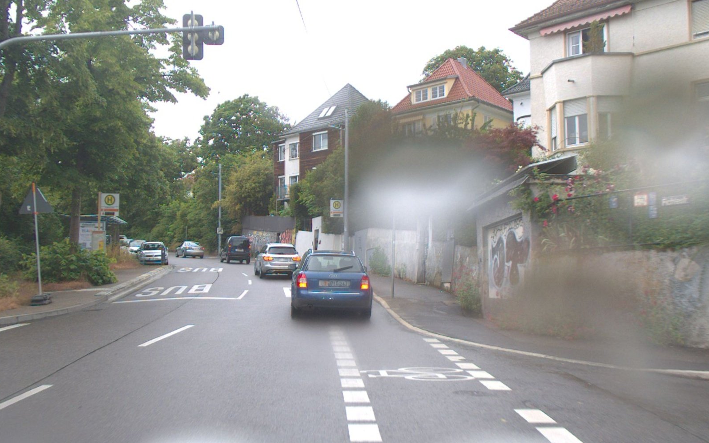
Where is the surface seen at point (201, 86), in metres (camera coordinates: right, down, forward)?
(-5.60, -4.72, 26.12)

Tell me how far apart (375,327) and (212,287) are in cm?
1152

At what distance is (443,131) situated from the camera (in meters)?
47.5

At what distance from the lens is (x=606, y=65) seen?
90.7 ft

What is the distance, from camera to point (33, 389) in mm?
7245

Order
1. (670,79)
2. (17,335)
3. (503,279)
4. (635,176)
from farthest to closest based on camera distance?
1. (670,79)
2. (503,279)
3. (635,176)
4. (17,335)

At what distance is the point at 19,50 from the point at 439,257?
1390 centimetres

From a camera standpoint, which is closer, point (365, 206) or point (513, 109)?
point (365, 206)

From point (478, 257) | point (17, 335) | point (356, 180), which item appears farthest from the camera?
point (356, 180)

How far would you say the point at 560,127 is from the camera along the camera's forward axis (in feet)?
93.4

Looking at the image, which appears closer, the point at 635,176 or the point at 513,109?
the point at 635,176

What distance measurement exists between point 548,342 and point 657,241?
2350 millimetres

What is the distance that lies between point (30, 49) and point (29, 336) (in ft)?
28.8

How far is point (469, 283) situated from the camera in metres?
18.5

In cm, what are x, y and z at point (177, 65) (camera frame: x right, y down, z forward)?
(-635, -532, 2564)

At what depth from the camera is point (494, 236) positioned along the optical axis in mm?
17761

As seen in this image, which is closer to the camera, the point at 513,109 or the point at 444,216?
the point at 444,216

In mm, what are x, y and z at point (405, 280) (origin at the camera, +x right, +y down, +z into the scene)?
(1999, 2186, 28115)

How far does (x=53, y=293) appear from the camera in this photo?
73.4 ft

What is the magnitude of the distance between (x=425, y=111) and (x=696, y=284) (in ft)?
149

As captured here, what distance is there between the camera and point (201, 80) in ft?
89.0

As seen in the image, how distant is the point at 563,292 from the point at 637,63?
718 inches

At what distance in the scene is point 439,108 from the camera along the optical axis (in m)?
54.5
